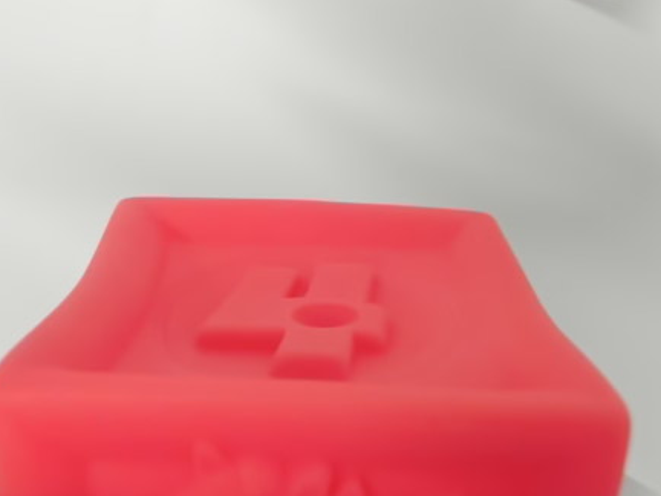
How far do you reckon the spot at (472, 179) is from the spot at (43, 238)? Use mm. Leave out the unit.
142
Camera-to-spot at (580, 233) range? Use mm. Leave out the unit.
257
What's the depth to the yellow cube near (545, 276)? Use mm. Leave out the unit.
yellow cube not visible
Locate a plain white tabletop and estimate the distance from the camera (mm).
(121, 37), 235mm
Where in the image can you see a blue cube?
not in frame
